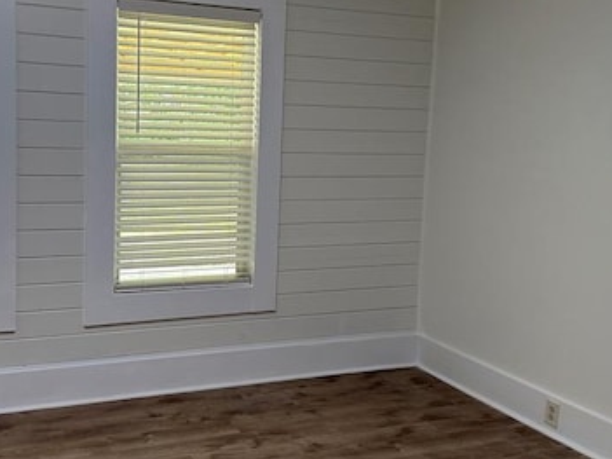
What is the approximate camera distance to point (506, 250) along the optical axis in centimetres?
404

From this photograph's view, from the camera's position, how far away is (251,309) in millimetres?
4199

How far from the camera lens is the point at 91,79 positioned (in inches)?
143

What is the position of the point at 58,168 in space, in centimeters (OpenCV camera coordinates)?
(-119, -29, 362)

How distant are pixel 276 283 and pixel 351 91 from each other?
1155 mm

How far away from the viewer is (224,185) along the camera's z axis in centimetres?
409

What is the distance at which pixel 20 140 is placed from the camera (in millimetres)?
3523

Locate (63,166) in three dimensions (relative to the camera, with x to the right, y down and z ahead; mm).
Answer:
(-1169, -303, 3635)

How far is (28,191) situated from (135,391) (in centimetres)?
116

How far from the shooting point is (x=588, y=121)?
3.53m

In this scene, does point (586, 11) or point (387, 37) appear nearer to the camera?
point (586, 11)

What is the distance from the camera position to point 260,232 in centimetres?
415

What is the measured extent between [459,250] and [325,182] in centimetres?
86

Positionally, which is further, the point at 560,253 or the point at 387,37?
the point at 387,37

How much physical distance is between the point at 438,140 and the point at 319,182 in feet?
2.57

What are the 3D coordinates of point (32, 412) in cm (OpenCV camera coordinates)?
(-133, 89, 368)

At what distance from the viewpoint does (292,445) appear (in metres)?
3.49

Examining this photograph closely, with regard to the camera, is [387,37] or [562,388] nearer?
[562,388]

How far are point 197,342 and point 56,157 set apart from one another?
1229 millimetres

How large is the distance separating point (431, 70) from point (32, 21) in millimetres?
2277

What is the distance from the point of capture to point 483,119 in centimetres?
418
